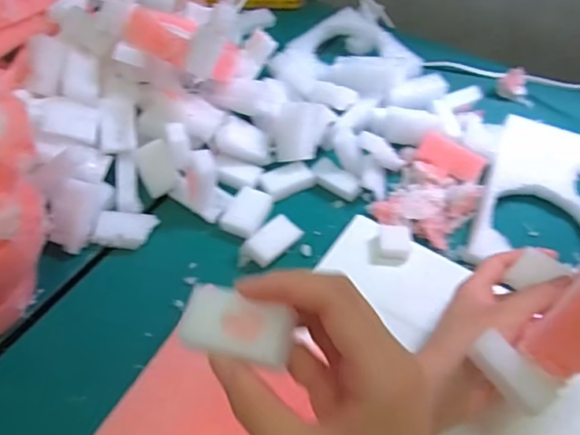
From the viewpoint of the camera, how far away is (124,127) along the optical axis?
0.45 meters

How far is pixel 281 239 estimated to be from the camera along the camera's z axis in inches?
16.79

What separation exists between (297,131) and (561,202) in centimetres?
22.9

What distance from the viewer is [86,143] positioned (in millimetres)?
436

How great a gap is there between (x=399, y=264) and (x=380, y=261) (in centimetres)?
1.5

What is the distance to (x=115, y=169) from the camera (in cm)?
45.7

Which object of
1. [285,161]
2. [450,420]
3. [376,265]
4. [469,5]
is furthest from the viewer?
[469,5]

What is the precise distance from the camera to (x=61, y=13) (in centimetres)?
47.7

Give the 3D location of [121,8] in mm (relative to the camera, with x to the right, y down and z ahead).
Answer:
(-149, -185, 466)

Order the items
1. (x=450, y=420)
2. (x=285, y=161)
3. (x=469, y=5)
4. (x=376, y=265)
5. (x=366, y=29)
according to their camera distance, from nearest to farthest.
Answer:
(x=450, y=420) → (x=376, y=265) → (x=285, y=161) → (x=366, y=29) → (x=469, y=5)

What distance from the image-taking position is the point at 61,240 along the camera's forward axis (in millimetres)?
413

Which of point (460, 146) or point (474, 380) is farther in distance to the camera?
point (460, 146)

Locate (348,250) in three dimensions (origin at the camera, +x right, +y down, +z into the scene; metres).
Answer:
(0.045, 0.025, 0.431)

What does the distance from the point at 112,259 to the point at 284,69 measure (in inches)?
9.81

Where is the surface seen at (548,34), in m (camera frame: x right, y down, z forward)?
(0.324, -0.231, 0.693)

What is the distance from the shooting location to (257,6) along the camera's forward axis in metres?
0.64

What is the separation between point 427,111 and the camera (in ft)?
1.64

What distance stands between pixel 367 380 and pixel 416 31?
0.67 meters

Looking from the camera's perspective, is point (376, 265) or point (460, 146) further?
point (460, 146)

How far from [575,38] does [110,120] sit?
1.865ft

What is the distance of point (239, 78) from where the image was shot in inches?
19.35

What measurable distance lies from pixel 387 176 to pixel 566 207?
14.9cm

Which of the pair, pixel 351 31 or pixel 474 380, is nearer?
pixel 474 380
